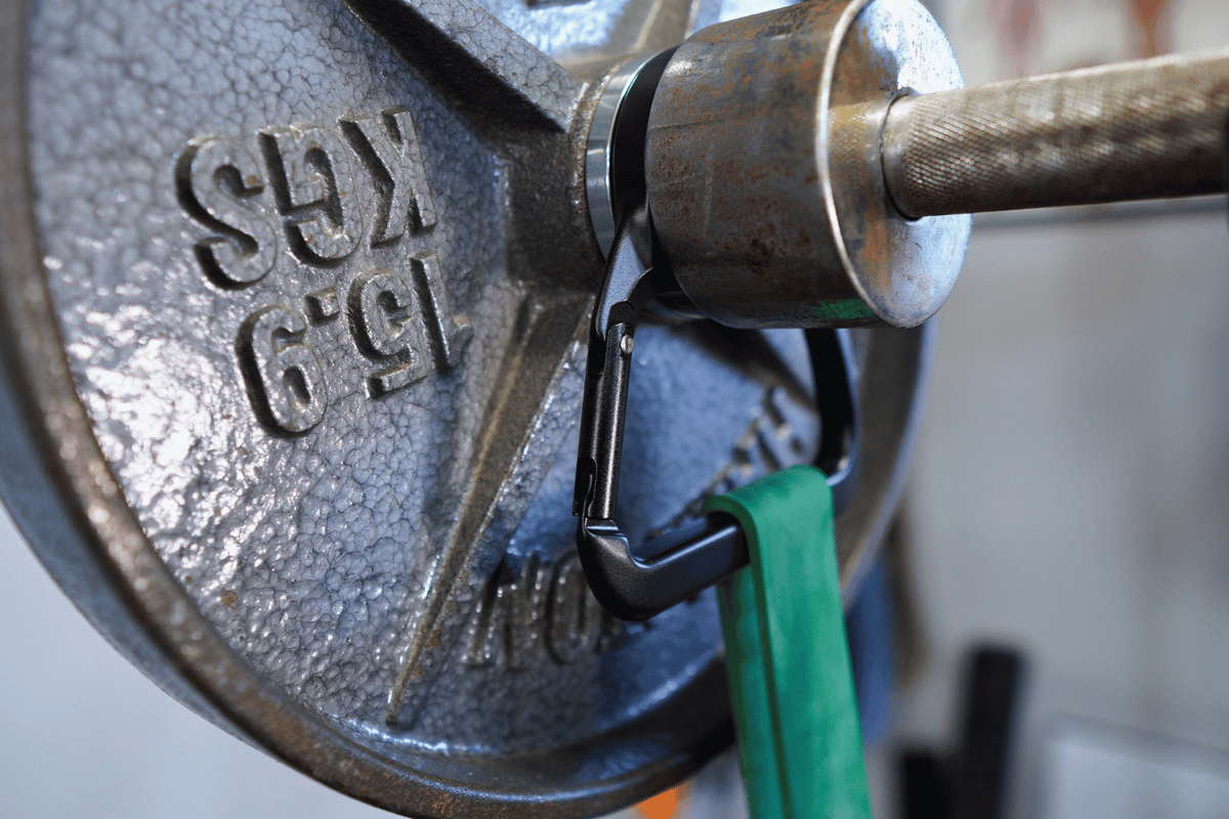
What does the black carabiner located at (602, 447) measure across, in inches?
2.7 in
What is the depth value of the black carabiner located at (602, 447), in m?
0.278 m
